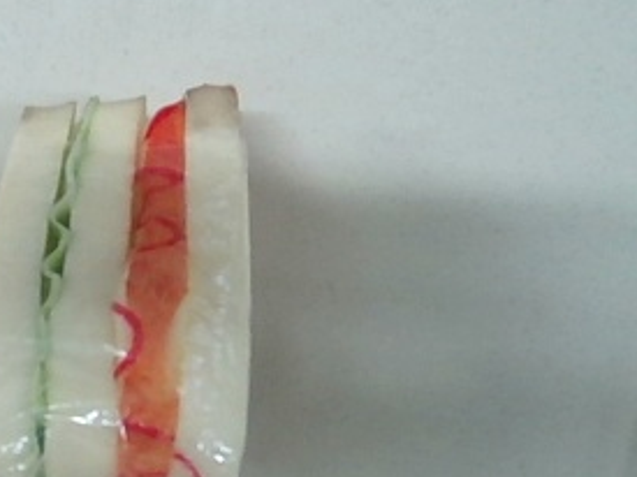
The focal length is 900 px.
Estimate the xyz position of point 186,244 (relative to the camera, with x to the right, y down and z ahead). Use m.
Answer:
(-0.022, 0.001, 0.151)

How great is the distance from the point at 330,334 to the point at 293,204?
0.037 metres

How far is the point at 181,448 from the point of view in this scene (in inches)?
5.21

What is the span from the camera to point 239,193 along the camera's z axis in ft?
0.516

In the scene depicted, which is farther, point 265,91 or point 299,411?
point 299,411

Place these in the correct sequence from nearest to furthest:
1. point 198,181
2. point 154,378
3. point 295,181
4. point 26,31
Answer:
1. point 154,378
2. point 198,181
3. point 26,31
4. point 295,181

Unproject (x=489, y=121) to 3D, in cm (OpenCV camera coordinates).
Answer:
(4.2, -2.9, 24.0)

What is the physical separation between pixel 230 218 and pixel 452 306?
110 mm

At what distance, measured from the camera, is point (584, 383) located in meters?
0.262

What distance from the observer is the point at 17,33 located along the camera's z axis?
0.213m

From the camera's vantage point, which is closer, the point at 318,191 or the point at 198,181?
the point at 198,181

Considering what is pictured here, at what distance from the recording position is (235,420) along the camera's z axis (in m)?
0.137

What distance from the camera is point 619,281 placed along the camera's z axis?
256mm

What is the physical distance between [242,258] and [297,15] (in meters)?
0.094

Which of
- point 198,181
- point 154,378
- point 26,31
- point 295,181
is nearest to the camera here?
point 154,378

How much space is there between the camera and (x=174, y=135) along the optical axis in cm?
16.8

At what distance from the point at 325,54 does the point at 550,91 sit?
0.188 feet

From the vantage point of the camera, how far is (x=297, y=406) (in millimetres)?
248

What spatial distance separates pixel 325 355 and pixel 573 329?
0.068 meters

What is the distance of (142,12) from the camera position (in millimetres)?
218

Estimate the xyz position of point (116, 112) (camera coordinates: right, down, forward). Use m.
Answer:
(-0.040, -0.025, 0.175)

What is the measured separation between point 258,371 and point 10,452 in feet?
0.396

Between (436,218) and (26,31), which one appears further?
(436,218)
